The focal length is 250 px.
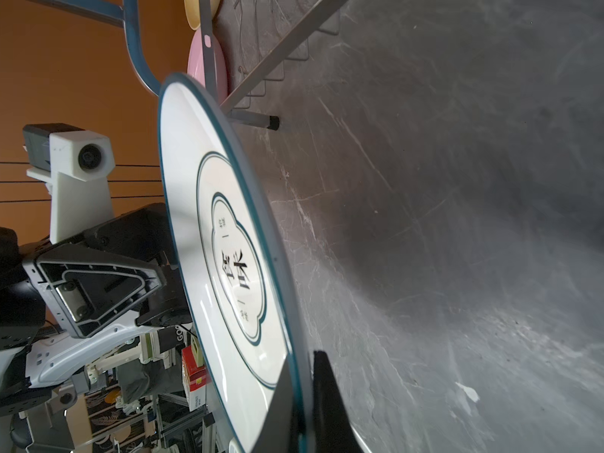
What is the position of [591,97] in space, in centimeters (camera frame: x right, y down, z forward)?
(12.7, -5.3, 10.8)

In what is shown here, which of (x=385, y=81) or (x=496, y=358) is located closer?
(x=496, y=358)

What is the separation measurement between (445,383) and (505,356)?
0.157 ft

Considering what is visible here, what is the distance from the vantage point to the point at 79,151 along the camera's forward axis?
19.7 cm

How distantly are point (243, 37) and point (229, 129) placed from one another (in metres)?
0.384

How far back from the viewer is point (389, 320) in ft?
0.687

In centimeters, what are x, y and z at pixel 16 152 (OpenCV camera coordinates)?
(-56.1, -13.7, 50.6)

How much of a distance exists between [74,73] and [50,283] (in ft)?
1.780

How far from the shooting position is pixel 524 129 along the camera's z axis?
0.418 ft

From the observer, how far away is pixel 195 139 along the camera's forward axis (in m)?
0.143

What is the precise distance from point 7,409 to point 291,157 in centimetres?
53.2

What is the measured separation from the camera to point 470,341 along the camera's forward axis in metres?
0.160

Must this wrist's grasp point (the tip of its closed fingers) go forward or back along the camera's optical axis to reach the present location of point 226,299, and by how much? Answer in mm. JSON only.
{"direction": "forward", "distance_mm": 85}

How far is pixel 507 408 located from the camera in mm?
148

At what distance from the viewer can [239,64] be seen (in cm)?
39.0

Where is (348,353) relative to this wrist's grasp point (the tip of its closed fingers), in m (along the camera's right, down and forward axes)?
(0.046, 0.069, 0.157)

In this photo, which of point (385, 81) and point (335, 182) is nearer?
point (385, 81)

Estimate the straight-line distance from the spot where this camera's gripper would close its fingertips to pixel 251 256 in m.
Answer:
0.058

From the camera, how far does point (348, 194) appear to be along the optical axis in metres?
0.231

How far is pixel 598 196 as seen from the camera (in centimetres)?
11.0

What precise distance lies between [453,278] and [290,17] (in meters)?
0.294

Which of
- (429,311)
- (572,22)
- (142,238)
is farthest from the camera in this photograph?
(142,238)

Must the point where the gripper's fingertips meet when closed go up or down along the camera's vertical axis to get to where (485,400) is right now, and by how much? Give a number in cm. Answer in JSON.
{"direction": "down", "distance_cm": 5.2}

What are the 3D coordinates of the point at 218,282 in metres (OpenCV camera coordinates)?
(-0.060, 0.038, 0.184)

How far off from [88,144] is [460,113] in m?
0.269

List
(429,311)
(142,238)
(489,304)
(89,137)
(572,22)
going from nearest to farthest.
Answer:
(572,22) → (489,304) → (429,311) → (89,137) → (142,238)

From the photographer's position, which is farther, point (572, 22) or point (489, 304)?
point (489, 304)
